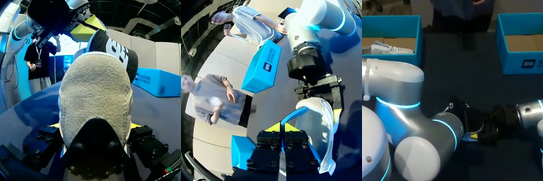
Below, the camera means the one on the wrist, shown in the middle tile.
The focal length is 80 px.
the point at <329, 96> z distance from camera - 19.3 cm
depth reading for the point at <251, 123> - 59.9 cm
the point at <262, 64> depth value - 47.1 cm
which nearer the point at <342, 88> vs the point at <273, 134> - the point at <273, 134>
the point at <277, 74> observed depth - 49.6 cm
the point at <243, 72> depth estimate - 191.1 cm
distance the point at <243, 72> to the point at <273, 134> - 202.8 cm
